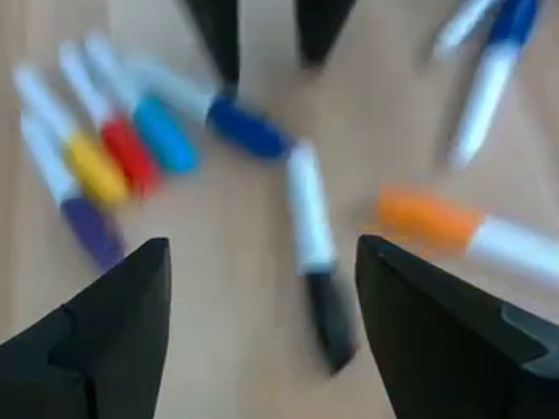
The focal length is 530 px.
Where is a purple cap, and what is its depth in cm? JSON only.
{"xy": [92, 226], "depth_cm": 21.1}
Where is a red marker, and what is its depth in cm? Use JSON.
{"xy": [121, 141], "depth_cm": 22.4}
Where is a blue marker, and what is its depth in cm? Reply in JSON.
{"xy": [514, 20], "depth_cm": 21.9}
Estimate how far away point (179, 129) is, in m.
0.226
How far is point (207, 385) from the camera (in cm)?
19.3
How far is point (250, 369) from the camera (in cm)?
19.3
